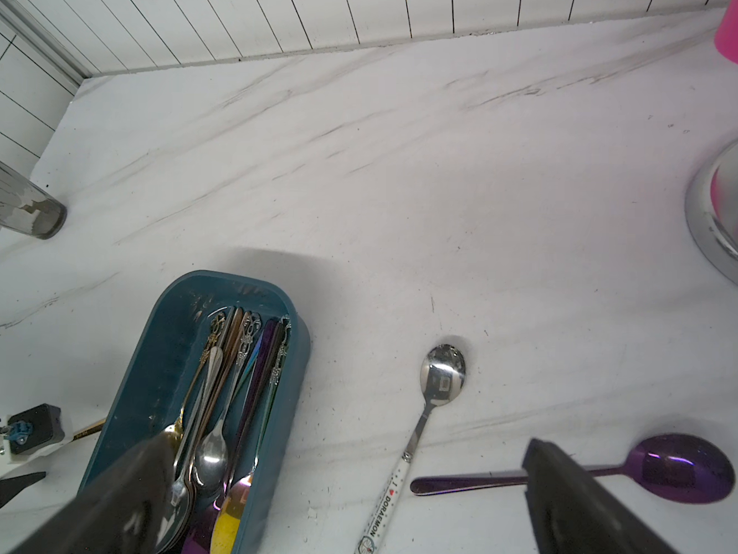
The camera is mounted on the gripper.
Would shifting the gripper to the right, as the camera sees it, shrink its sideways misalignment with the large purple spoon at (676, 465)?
yes
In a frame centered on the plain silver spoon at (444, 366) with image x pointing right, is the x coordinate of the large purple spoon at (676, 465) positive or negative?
positive
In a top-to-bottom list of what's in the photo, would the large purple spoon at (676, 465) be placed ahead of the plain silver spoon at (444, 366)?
no
